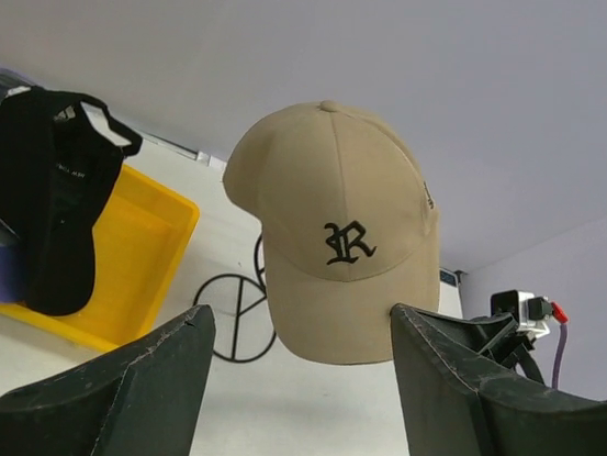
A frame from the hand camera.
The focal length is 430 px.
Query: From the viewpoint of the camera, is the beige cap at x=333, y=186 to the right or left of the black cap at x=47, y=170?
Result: right
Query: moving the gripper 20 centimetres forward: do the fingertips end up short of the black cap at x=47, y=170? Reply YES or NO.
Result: YES
